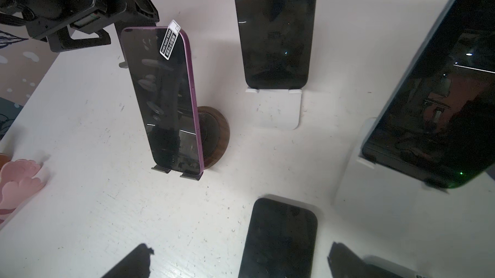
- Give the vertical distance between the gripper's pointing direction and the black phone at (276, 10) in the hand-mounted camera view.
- 12 centimetres up in the wrist view.
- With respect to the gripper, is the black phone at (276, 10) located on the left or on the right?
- Right, no doubt.
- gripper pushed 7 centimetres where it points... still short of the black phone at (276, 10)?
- Yep
